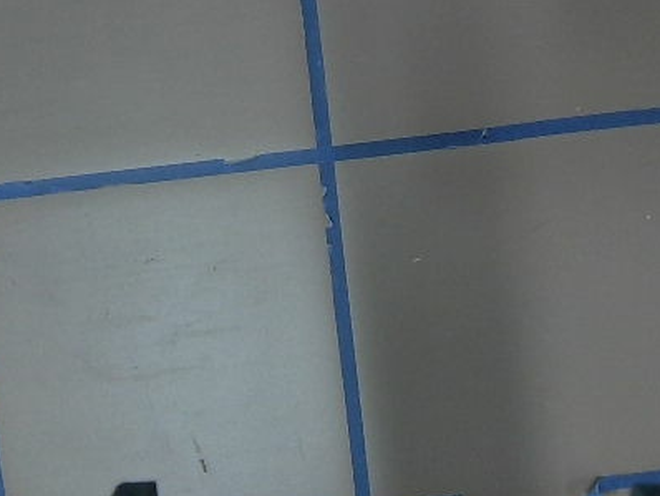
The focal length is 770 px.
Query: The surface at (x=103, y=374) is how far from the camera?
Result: Approximately 502 mm.
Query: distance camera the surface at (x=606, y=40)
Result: Approximately 480 mm.
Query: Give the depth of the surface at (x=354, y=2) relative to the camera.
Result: Approximately 474 mm.
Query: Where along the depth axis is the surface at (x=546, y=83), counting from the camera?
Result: Approximately 482 mm.
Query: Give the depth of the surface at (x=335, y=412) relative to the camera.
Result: Approximately 508 mm.
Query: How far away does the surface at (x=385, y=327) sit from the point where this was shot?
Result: Approximately 501 mm.
